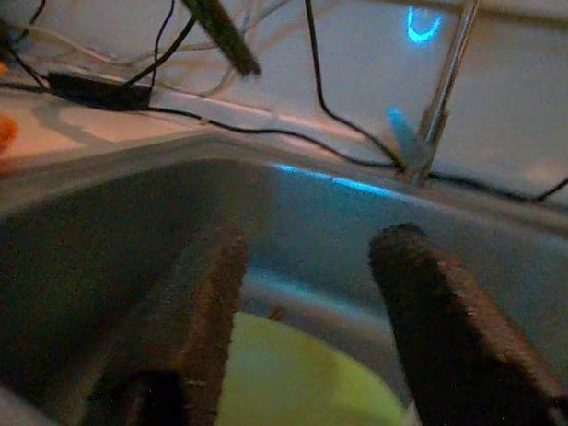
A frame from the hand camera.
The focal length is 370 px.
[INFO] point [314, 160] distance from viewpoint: 44.5 centimetres
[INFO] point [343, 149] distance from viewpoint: 47.9 centimetres
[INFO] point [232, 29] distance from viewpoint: 18.6 centimetres
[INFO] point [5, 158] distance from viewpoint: 27.3 centimetres
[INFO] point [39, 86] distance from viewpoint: 52.5 centimetres
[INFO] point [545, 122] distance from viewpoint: 41.2 centimetres
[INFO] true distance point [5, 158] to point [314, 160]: 29.9 centimetres
